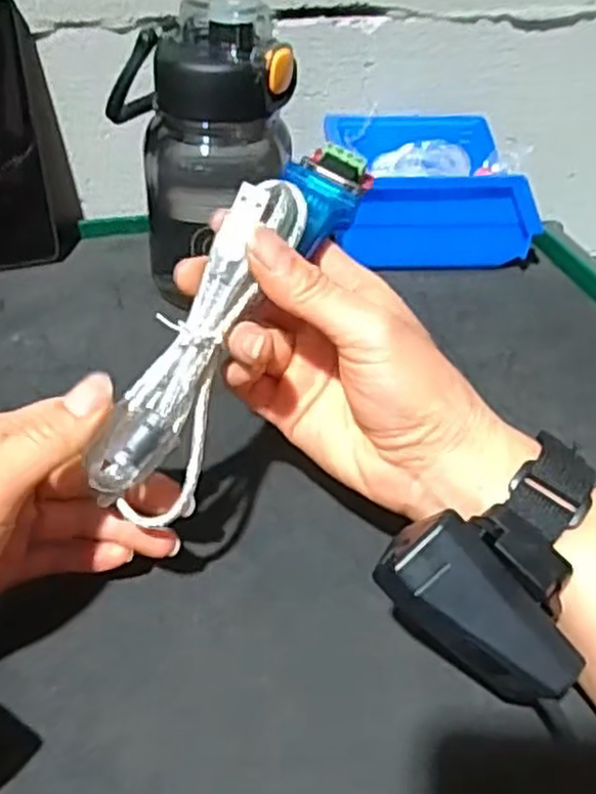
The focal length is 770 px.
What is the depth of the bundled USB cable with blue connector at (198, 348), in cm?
31.1
